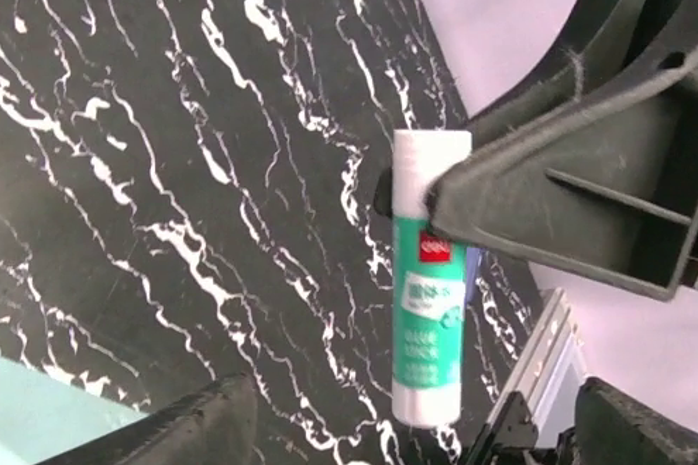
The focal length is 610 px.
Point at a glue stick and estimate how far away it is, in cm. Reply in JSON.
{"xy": [426, 255], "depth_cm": 15.6}
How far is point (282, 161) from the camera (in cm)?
43.6
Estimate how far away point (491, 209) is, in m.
0.156
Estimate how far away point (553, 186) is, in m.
0.164
